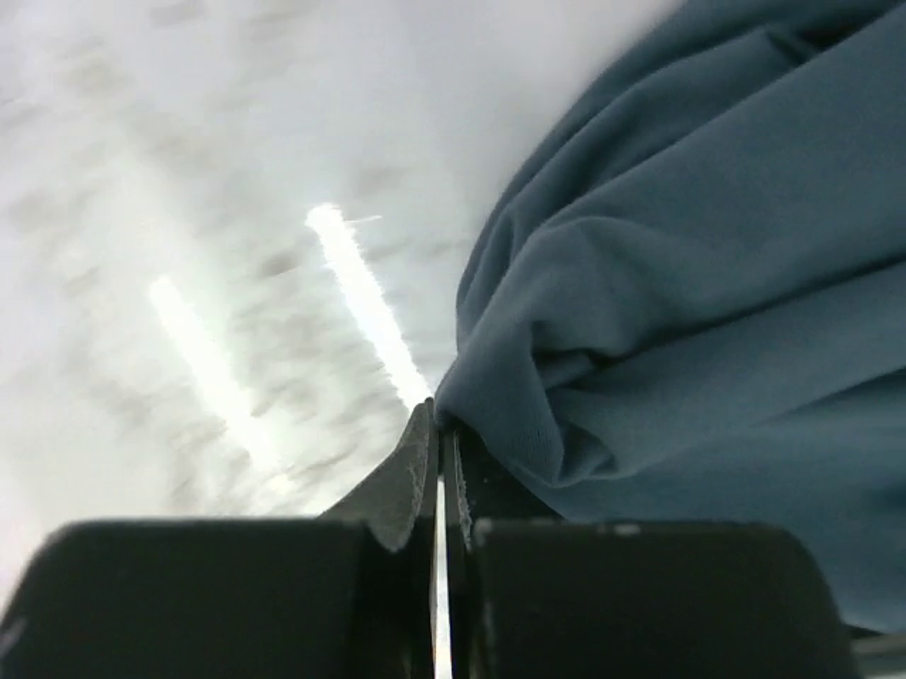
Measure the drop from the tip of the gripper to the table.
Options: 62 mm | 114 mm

62 mm

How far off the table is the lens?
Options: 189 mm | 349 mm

189 mm

